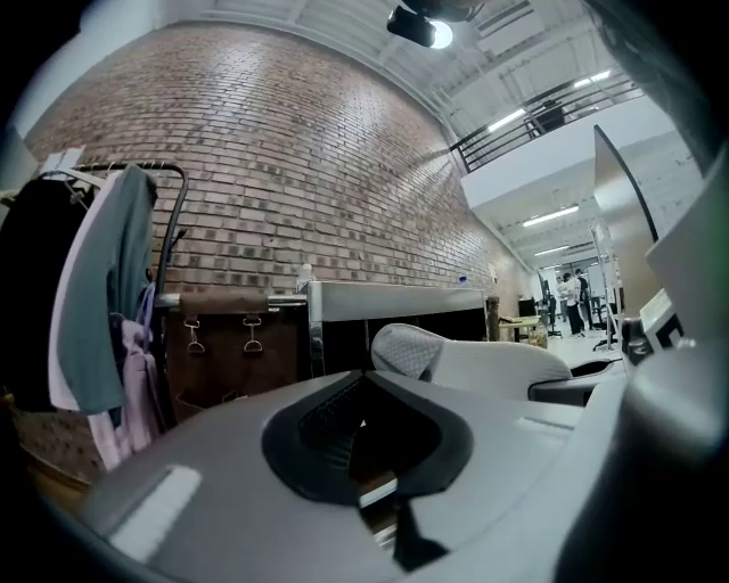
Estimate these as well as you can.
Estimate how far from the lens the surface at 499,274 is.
roughly 2.85 m
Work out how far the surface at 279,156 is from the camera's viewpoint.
roughly 0.77 m
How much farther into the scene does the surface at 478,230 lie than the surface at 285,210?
roughly 1.70 m
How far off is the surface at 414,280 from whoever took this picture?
roughly 1.22 m
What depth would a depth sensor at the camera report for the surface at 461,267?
roughly 1.77 m
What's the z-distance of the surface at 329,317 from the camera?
roughly 0.32 m
